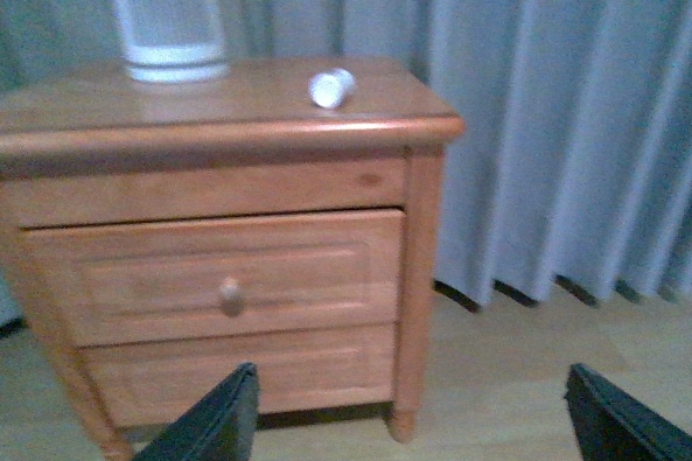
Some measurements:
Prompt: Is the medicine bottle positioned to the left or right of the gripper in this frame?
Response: Left.

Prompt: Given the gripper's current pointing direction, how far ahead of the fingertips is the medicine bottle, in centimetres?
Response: 39.7 cm.

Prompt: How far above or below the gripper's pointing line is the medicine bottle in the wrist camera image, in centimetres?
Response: Up 0.4 cm.

